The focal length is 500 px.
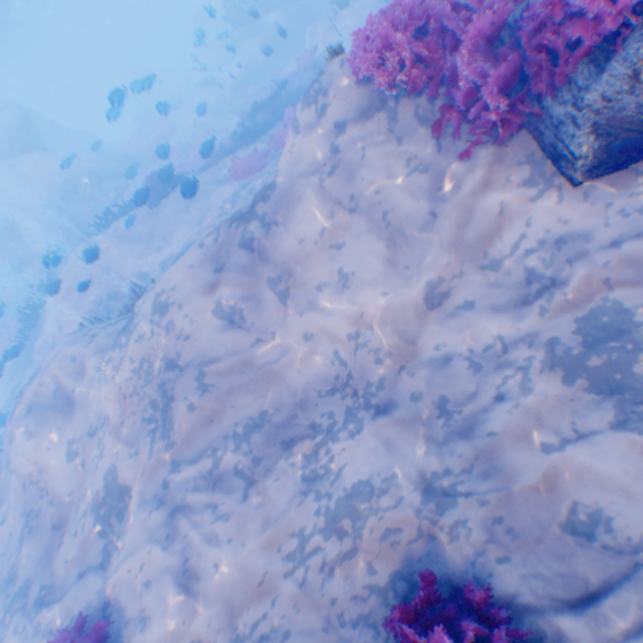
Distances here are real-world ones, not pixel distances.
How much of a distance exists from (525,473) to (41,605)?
8.32 metres

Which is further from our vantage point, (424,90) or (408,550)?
(424,90)

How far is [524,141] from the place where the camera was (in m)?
6.46

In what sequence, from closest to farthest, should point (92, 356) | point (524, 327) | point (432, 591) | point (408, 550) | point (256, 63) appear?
point (432, 591) → point (408, 550) → point (524, 327) → point (92, 356) → point (256, 63)

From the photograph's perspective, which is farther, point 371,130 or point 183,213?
point 183,213

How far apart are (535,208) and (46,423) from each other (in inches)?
381

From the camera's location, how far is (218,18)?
47.2m

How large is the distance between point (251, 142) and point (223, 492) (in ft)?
55.5

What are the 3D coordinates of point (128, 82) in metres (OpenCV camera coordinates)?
(-19.18, -23.56, 54.89)

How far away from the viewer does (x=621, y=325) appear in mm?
5092

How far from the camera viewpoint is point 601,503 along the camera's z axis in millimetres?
4185

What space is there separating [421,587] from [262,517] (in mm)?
2561

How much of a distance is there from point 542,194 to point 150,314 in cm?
626

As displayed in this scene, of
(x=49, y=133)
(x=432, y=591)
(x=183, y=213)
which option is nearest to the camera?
(x=432, y=591)

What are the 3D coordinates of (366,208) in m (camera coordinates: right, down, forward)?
(0.65, -1.53, 7.21)

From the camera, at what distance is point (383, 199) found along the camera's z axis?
7.13m

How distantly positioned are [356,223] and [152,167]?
79.6 feet

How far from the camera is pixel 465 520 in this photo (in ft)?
15.2

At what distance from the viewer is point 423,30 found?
765 cm

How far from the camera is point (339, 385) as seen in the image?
6.89m

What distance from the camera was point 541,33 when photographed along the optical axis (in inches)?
224

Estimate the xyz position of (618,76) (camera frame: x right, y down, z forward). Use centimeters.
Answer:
(300, -243, 522)

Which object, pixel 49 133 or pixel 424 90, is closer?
pixel 424 90
